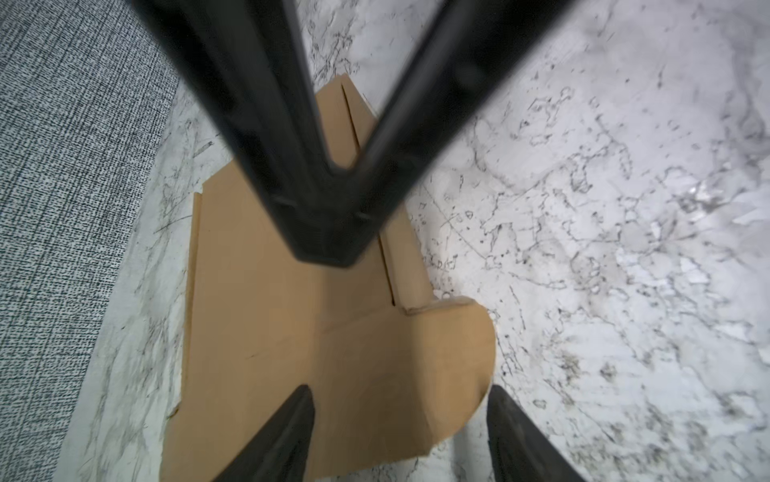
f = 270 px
Q1. What vertical correction in the tool frame aligns the tool tip with the cardboard at (x=295, y=302)?
A1. up: 6 mm

Q2. For the next grasp on the cardboard at (x=295, y=302), shift left or shift right?
A2. left

Q3. gripper pushed 18 mm where it points... still short of the cardboard at (x=295, y=302)? (Y/N)
A3. Y

